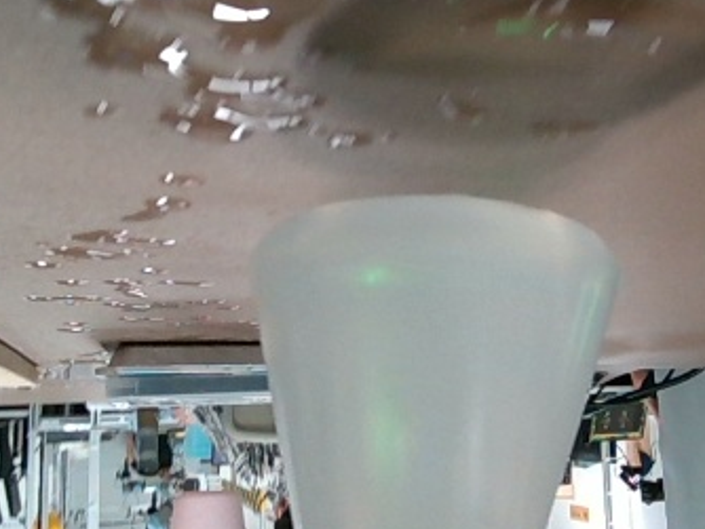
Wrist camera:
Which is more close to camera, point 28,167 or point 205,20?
Point 205,20
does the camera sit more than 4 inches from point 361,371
Yep
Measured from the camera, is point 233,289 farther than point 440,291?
Yep
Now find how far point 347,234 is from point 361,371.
0.9 inches
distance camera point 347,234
5.7 inches
